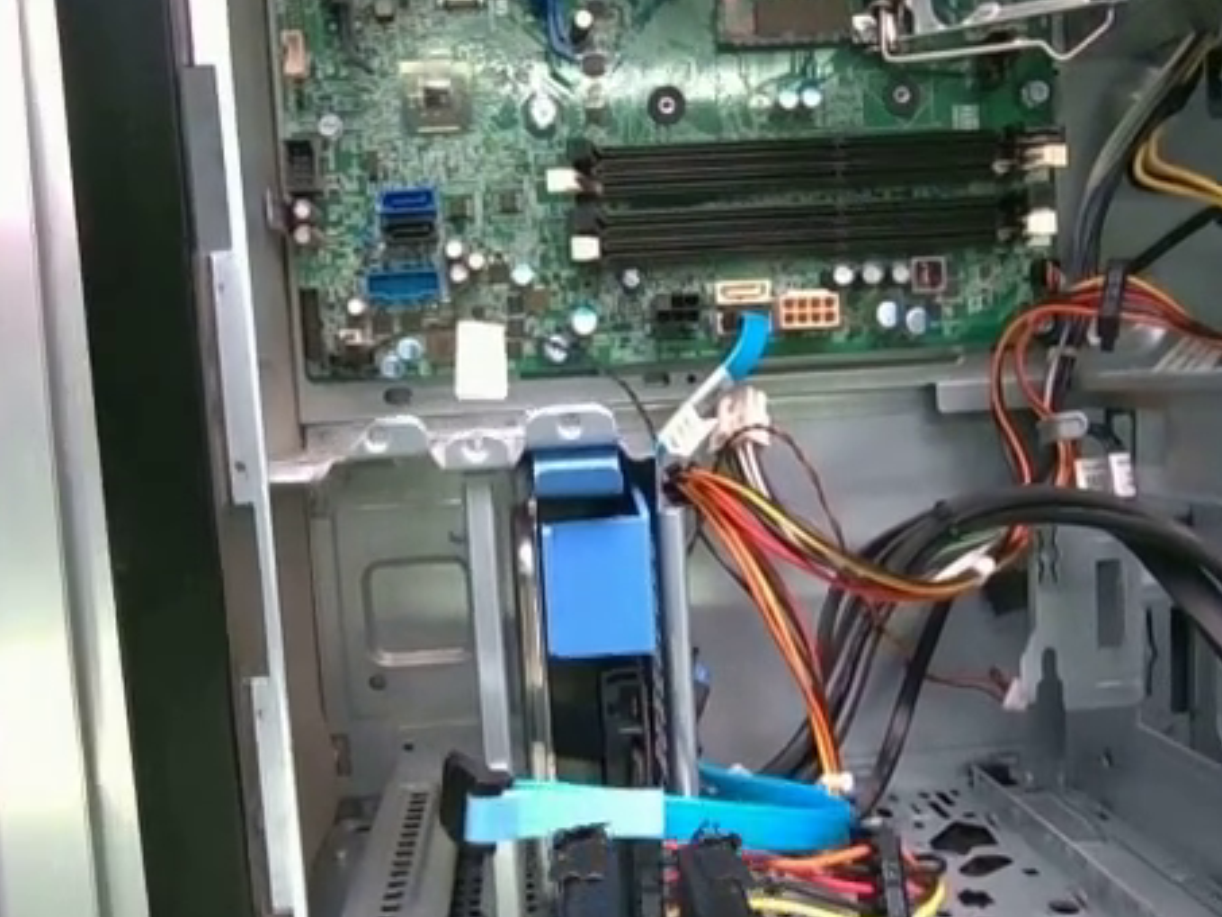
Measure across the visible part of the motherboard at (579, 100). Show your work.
Real size ≈ 25.0 cm
Endpoints: (280, 110), (1054, 86)
Apparent size = sqrt((1054 - 280)^2 + (110 - 86)^2) = 774 px
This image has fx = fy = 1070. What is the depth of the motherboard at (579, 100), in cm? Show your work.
Depth = focal length * real size / apparent size = 1070 * 25.0 / 774 = 34.6 cm
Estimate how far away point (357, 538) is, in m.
0.36
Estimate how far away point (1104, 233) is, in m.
0.36
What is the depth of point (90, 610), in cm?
36.6
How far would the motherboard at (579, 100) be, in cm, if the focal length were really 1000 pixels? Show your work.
Depth = focal length * real size / apparent size = 1000 * 25.0 / 774 = 32.3 cm
